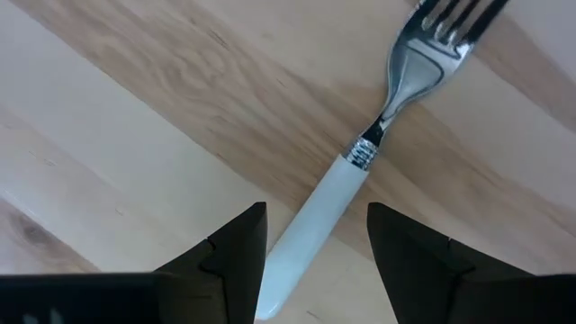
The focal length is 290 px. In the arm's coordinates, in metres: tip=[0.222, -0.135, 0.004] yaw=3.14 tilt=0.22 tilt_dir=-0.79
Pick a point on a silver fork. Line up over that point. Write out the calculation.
Silver fork: pixel (433, 48)
Where the gripper would land: (319, 208)
Gap right in the picture ≈ 0.039 m
Gap up in the picture ≈ 0.060 m
Picture right, in the arm's axes = (cos(yaw), sin(yaw)) = (cos(3.14), sin(3.14)) = (-1.000, 0.002)
Picture up, in the arm's axes = (-sin(yaw), cos(yaw)) = (-0.002, -1.000)
Move = gap right × picture right + gap up × picture up = 0.039 × (-1.000, 0.002) + 0.060 × (-0.002, -1.000) = (-0.039, -0.060) m
Target = tip + move = (0.222, -0.135) + (-0.039, -0.060) = (0.183, -0.195) m
Distance to move = √((-0.039)² + (-0.060)²) = 0.072 m
Already lined up (within 0.02 m)? 0.072 ≥ 0.02, so no
